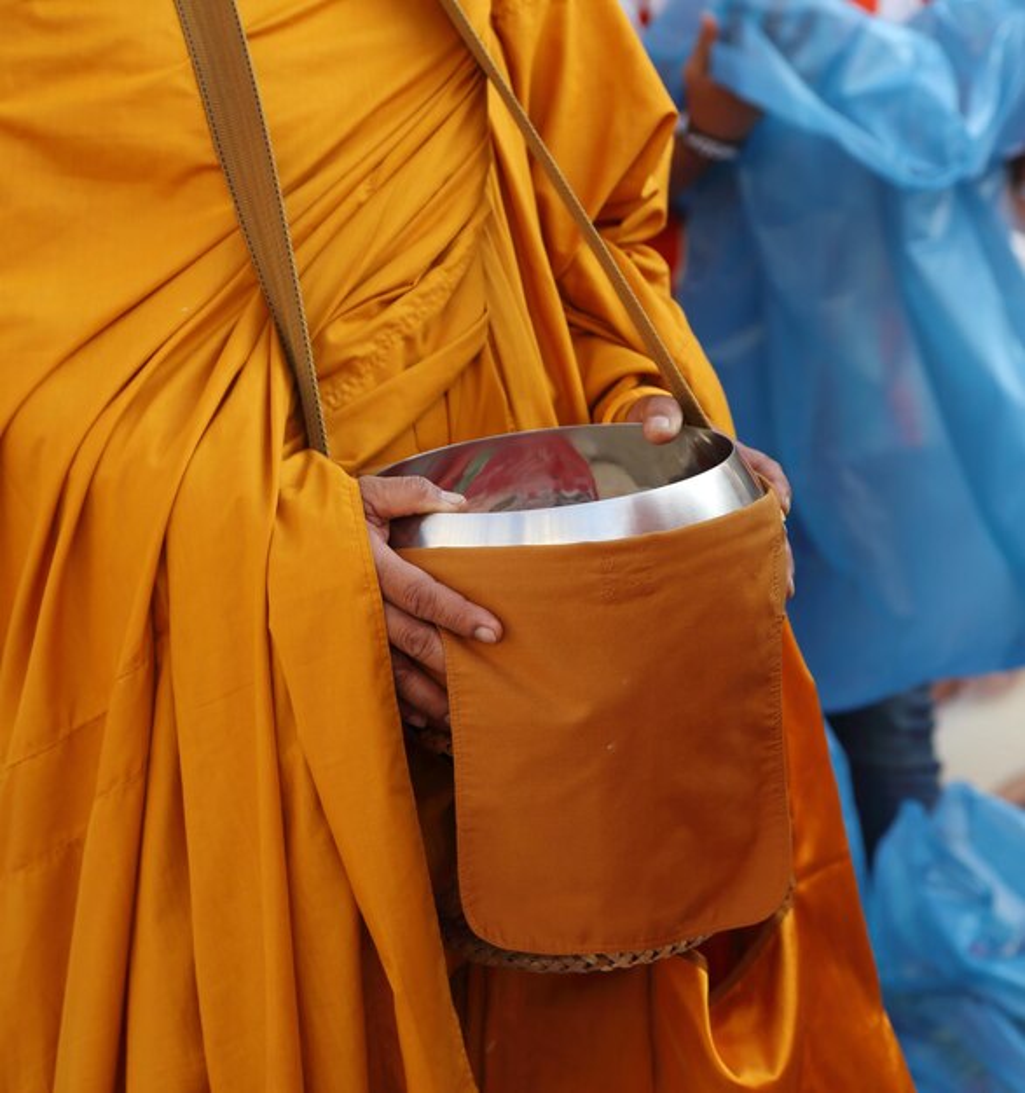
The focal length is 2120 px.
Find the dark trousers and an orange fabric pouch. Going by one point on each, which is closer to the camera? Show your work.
Dark trousers: pixel (889, 758), depth ~ 191.4 cm
Orange fabric pouch: pixel (620, 737), depth ~ 109.1 cm
Comparison: 109.1 < 191.4
Answer: orange fabric pouch
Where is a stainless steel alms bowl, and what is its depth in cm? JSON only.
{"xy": [577, 488], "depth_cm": 125.5}
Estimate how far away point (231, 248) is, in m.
1.163
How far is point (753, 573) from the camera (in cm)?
111.9
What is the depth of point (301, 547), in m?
1.112
